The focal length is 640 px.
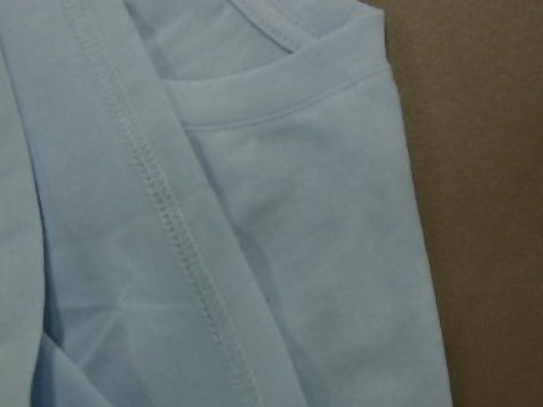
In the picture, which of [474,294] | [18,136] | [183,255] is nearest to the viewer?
[474,294]

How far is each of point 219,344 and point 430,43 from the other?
11.0 centimetres

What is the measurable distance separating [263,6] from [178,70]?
35 millimetres

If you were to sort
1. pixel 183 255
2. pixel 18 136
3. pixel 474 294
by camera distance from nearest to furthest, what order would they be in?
pixel 474 294
pixel 183 255
pixel 18 136

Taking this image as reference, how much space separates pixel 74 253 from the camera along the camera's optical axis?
0.208 m

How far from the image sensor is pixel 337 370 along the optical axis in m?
0.176

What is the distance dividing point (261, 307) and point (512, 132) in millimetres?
87

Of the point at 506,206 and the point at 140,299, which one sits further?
the point at 140,299

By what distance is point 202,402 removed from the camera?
18.3cm

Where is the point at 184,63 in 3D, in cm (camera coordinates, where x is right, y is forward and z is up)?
(-2.9, 21.4, 4.6)

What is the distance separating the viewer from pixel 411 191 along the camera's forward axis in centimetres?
18.3

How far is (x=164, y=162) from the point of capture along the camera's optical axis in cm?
20.7

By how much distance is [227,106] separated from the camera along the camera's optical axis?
0.206 m

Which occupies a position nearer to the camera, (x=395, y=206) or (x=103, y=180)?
(x=395, y=206)

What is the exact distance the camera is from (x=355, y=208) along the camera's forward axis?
186 millimetres

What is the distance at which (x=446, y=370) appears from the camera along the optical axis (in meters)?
0.169

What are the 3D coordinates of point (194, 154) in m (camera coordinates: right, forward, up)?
(-0.025, 0.205, 0.015)

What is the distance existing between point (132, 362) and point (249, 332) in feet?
0.126

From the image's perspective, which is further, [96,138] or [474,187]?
[96,138]

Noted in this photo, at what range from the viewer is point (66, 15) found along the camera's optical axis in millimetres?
232

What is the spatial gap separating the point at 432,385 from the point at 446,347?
11 mm

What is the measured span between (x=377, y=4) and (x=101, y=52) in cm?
9.5

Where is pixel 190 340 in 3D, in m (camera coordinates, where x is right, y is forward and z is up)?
(-0.024, 0.189, -0.041)
